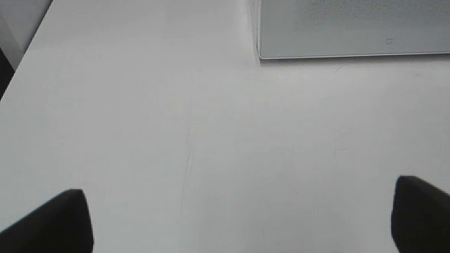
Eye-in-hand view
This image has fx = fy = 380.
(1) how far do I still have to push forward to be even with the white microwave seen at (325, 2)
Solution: Approximately 0.367 metres.
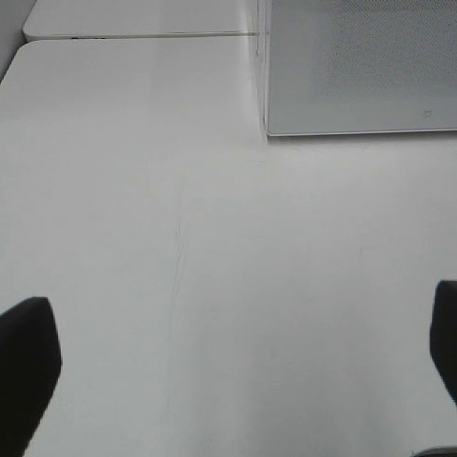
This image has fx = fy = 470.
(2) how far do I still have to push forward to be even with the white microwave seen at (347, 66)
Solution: Approximately 0.367 metres.
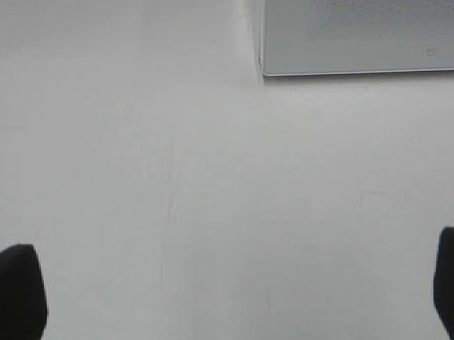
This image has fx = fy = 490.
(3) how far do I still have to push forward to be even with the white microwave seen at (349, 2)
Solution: Approximately 0.385 metres.
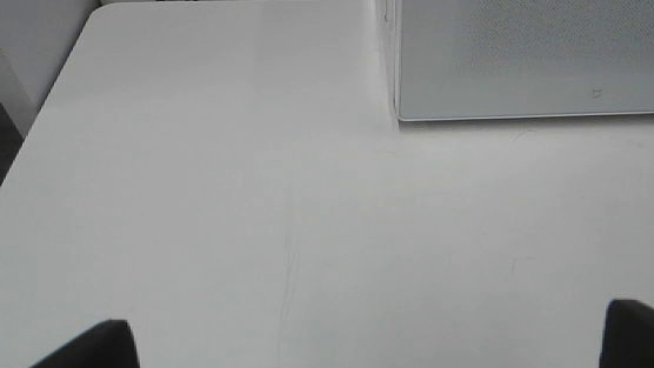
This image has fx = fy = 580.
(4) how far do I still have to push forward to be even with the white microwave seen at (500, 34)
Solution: Approximately 0.367 metres.
